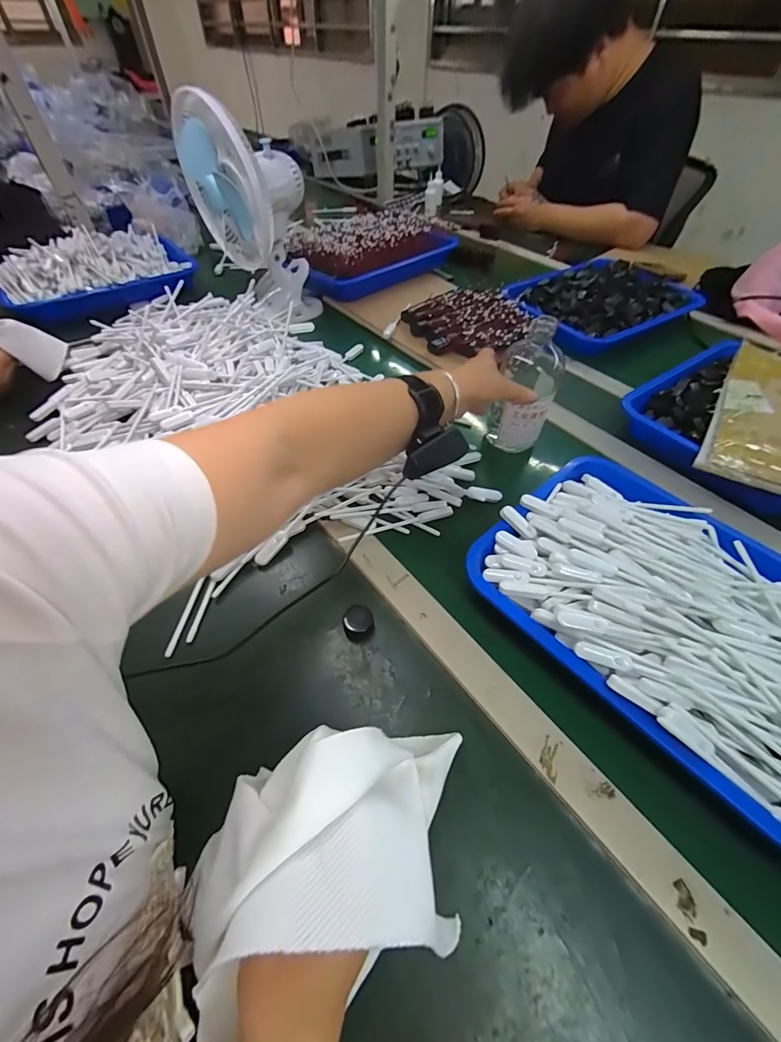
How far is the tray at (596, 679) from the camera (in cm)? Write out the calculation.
Edge pixels: (464, 567), (780, 830)
True size ≈ 39.0 cm
Size in the image = √((780 − 464)² + (830 − 567)²) = 411 px
Focal length ≈ 390 px
Distance from the camera = focal length × true size / size in the image = 390 × 39.0 / 411 = 37.0 cm
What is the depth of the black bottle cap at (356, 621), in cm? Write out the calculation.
Edge pixels: (358, 604), (358, 642)
True size ≈ 3.7 cm
Size in the image = 642 − 604 = 38 px
Distance from the camera = focal length × true size / size in the image = 390 × 3.7 / 38 = 38.0 cm
